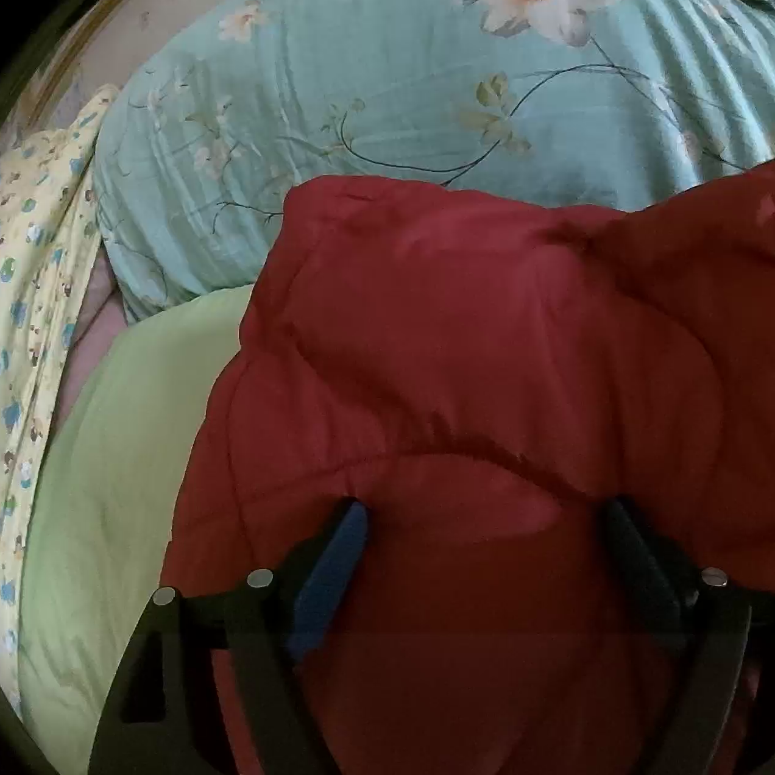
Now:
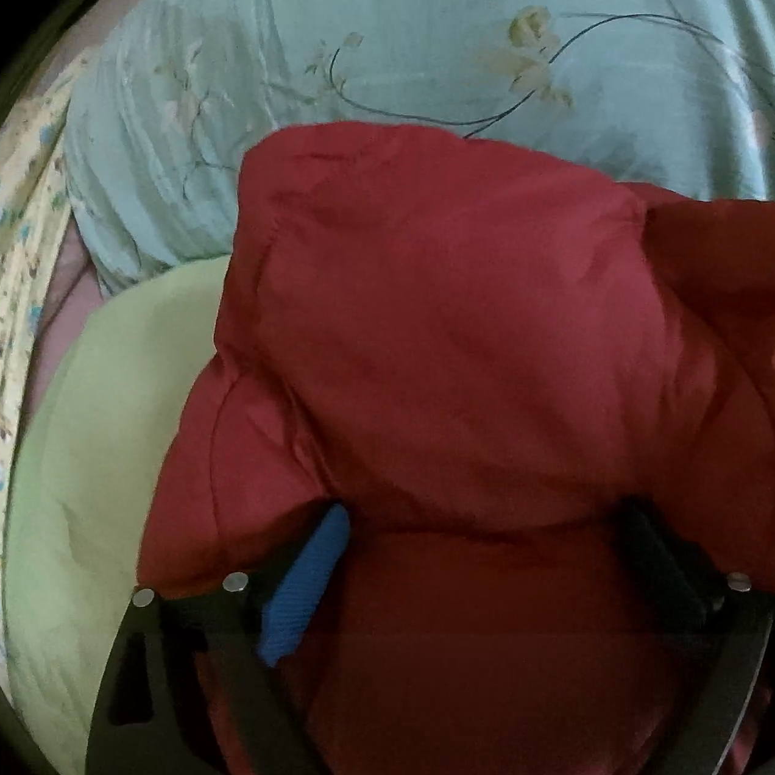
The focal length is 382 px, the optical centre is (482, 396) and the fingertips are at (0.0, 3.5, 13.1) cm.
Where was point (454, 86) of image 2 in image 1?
[437, 140]
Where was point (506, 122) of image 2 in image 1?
[480, 167]
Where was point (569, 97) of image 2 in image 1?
[527, 142]
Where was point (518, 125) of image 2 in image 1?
[489, 169]
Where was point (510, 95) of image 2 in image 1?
[481, 145]
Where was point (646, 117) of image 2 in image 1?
[590, 151]
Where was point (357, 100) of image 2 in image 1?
[363, 154]
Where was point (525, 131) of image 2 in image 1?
[495, 173]
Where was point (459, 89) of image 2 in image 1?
[442, 143]
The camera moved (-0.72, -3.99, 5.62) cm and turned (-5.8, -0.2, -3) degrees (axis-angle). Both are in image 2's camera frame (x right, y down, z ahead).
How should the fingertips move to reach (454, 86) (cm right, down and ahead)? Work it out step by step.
Same point in image 1: (437, 140)
Lens distortion: too large to triangulate
Depth ≈ 18.2 cm
Right of the camera ≈ -1.8 cm
Down from the camera ≈ -19.8 cm
Offset = (right, down, depth) − fingertips = (-1.8, -19.8, 18.2) − (0.0, 3.5, 13.1) = (-1.8, -23.3, 5.1) cm
Is that point where the fingertips would close? no
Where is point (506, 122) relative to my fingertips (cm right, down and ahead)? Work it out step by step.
Same point in image 1: (480, 167)
Lens distortion: too large to triangulate
Depth ≈ 20.5 cm
Right of the camera ≈ 1.6 cm
Down from the camera ≈ -18.2 cm
Offset = (right, down, depth) − fingertips = (1.6, -18.2, 20.5) − (0.0, 3.5, 13.1) = (1.6, -21.7, 7.4) cm
Is that point where the fingertips would close? no
